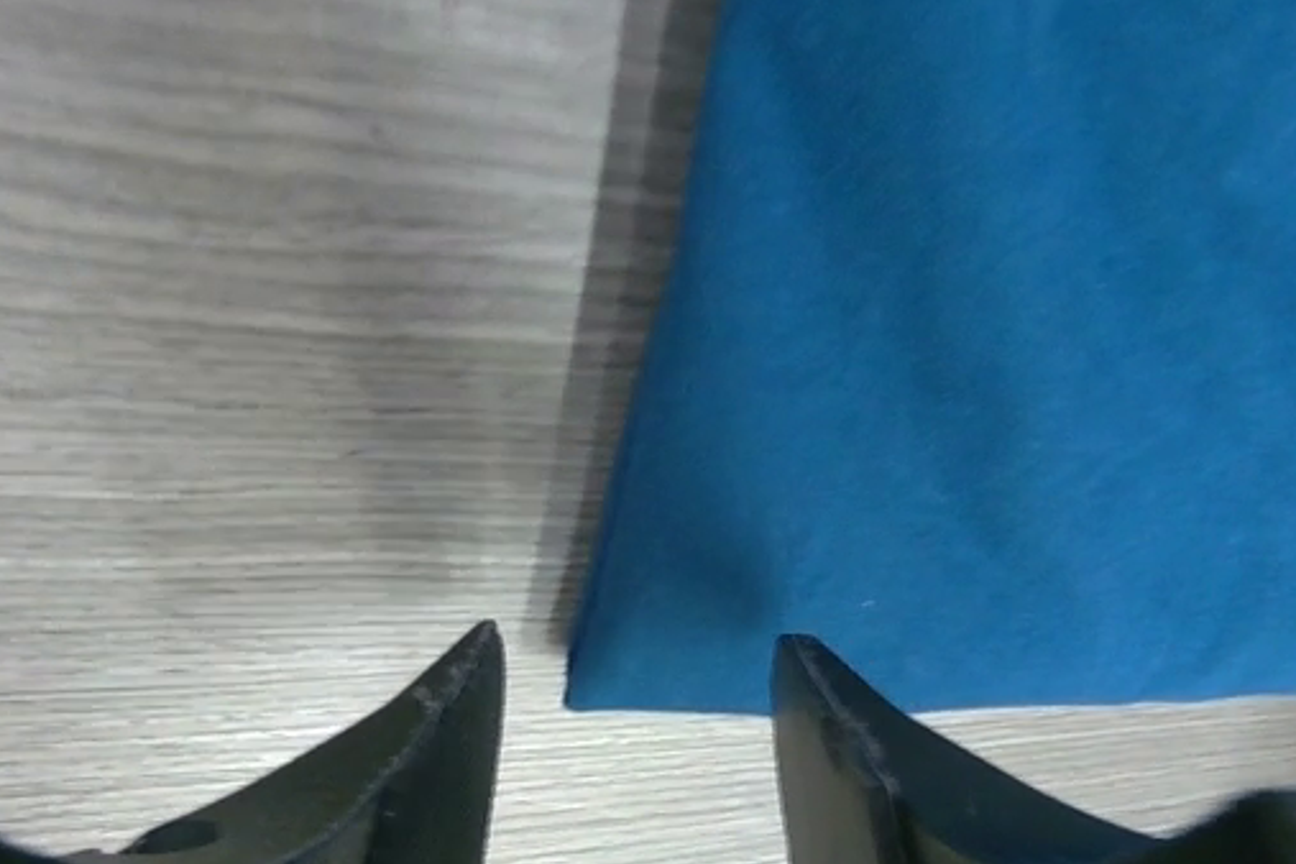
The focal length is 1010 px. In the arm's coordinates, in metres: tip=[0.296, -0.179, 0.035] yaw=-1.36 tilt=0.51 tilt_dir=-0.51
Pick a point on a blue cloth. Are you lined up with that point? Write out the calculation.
Blue cloth: at (1059, 387)
Spot straight below the gripper: (618, 607)
Error right in the image ≈ 0.075 m
Error up in the image ≈ 0.029 m
Image right, in the arm's axes = (cos(yaw), sin(yaw)) = (cos(-1.36), sin(-1.36)) = (0.209, -0.978)
Image up, in the arm's axes = (-sin(yaw), cos(yaw)) = (0.978, 0.209)
Move = error right × image right + error up × image up = 0.075 × (0.209, -0.978) + 0.029 × (0.978, 0.209) = (0.044, -0.067) m
Goal = tip + move = (0.296, -0.179) + (0.044, -0.067) = (0.340, -0.246) m
Length of the move = √(0.044² + (-0.067)²) = 0.080 m
Lined up (within 0.02 m)? 0.080 ≥ 0.02, so no
